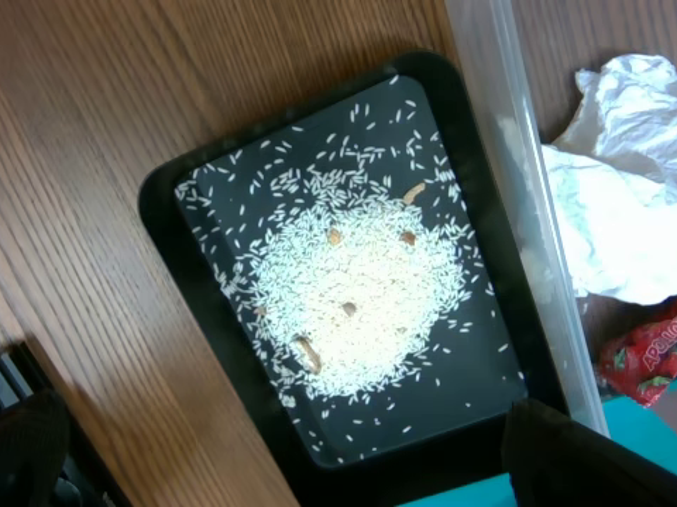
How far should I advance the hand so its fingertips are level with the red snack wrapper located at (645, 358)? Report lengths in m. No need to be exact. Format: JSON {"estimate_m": 0.15}
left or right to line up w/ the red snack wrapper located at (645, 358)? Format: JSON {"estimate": "right"}
